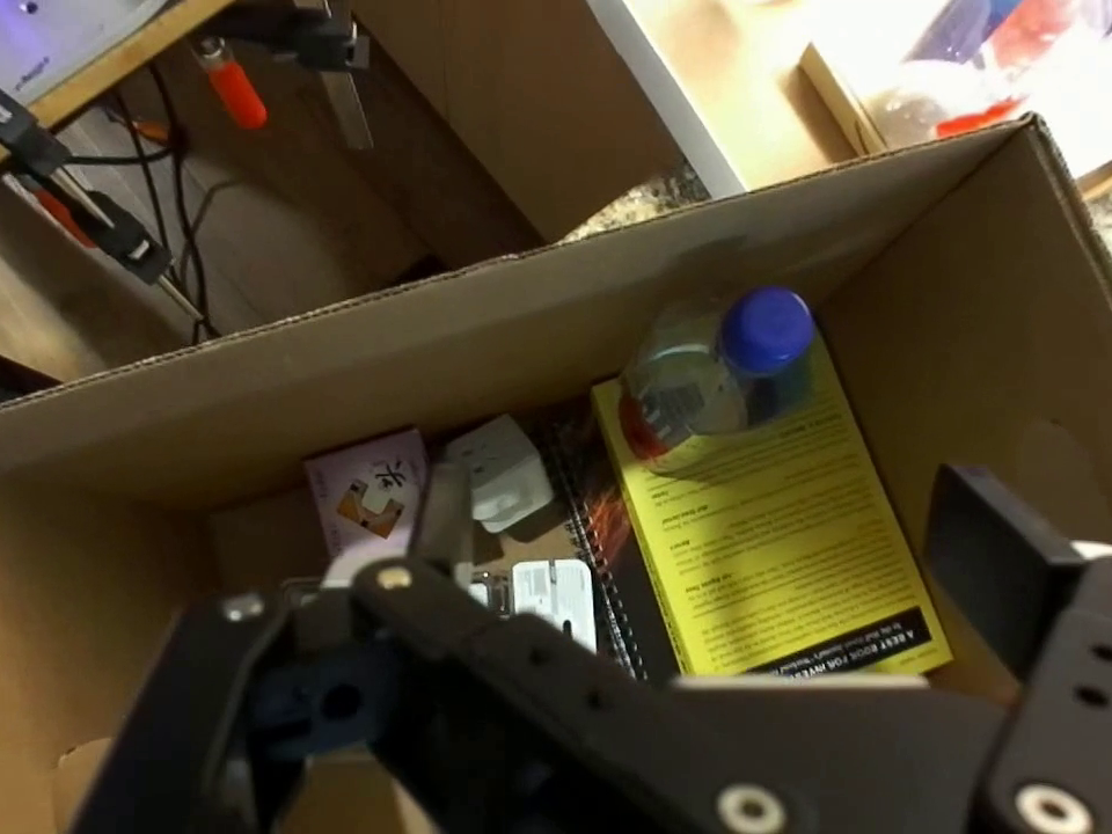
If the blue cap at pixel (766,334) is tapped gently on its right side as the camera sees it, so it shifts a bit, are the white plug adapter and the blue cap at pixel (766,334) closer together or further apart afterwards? closer together
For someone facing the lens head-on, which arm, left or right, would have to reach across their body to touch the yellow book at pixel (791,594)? right
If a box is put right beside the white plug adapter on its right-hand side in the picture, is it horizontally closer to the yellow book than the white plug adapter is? yes
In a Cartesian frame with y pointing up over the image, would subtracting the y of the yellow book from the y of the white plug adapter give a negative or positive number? positive
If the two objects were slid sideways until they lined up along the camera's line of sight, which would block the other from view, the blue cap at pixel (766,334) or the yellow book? the blue cap
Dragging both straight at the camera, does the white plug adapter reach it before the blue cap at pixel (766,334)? no
